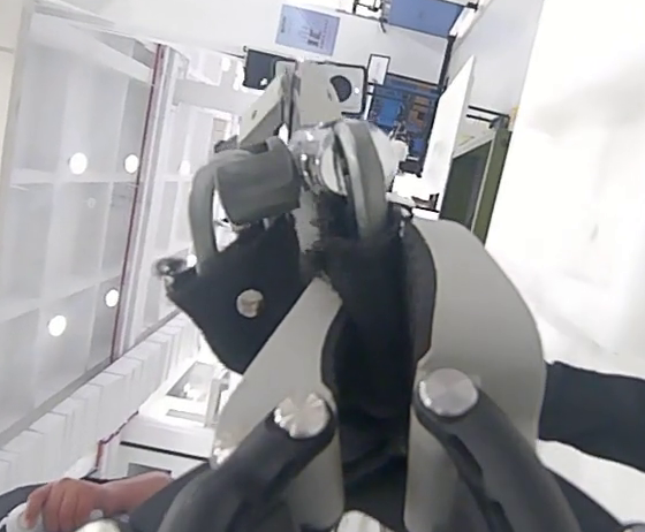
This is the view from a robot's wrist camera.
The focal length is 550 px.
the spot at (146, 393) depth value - 255 in.
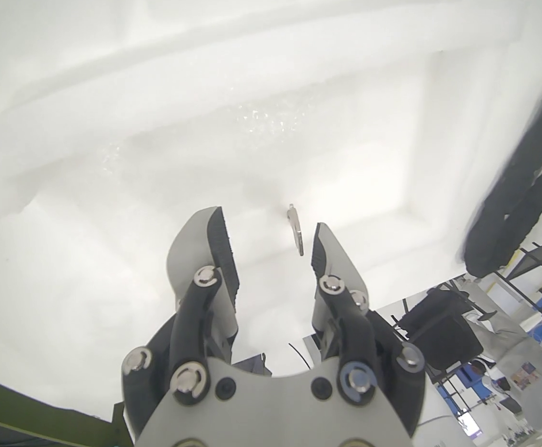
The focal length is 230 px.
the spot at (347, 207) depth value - 7 in.
